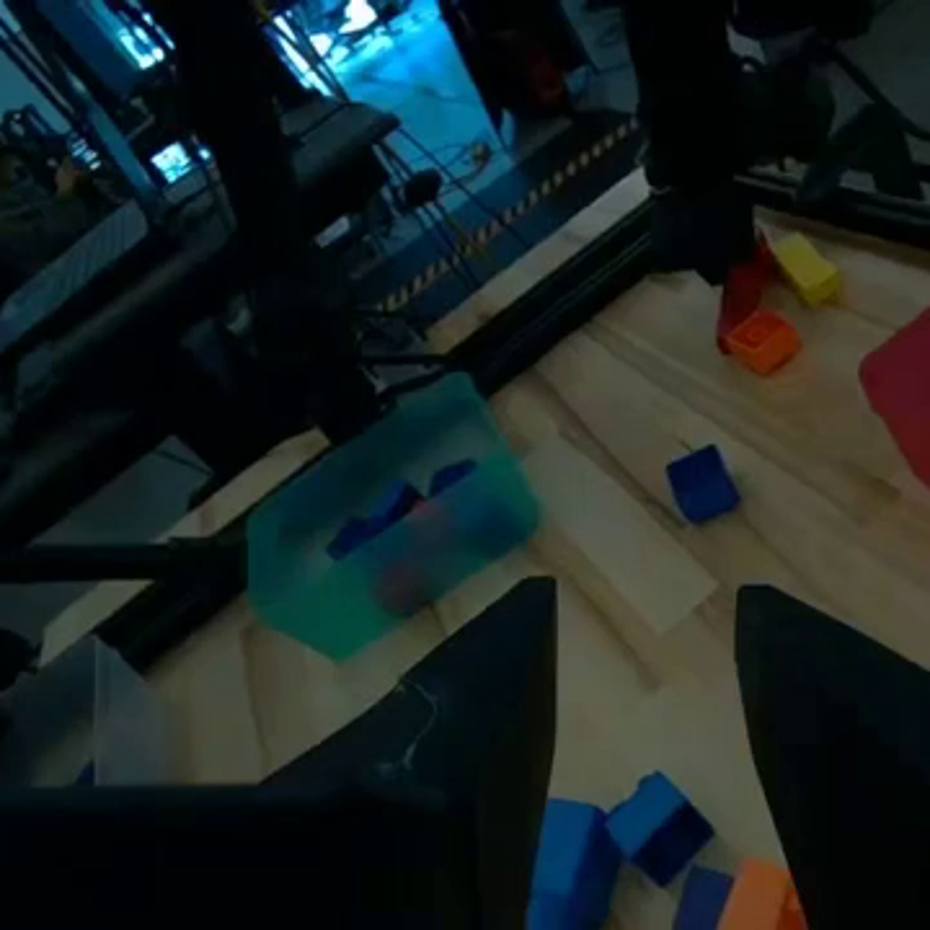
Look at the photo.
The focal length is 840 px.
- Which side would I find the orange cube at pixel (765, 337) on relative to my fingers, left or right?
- right
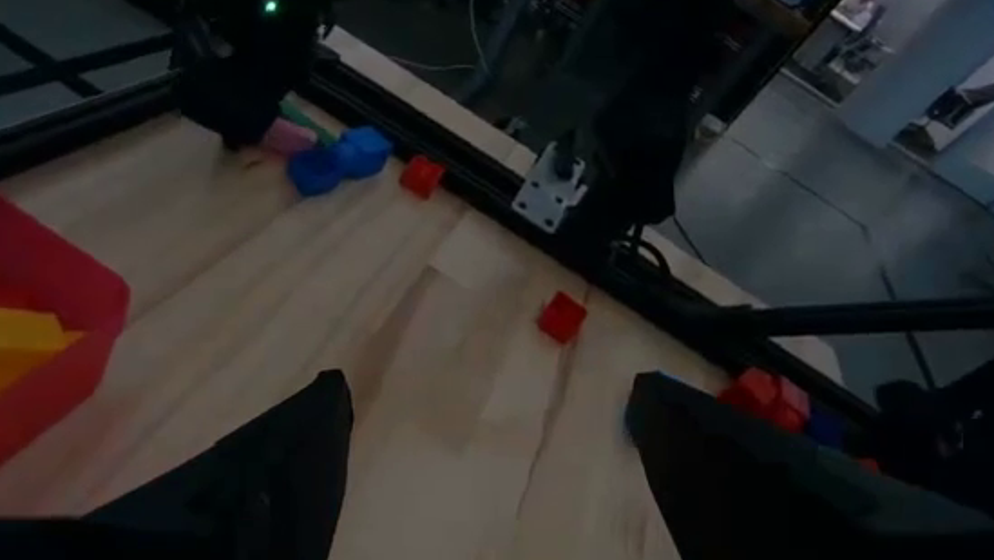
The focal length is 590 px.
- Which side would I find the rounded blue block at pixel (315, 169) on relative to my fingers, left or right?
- left
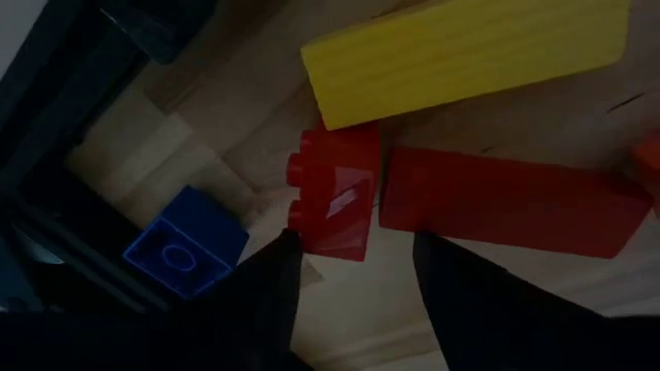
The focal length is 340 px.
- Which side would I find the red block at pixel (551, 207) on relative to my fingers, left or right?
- right
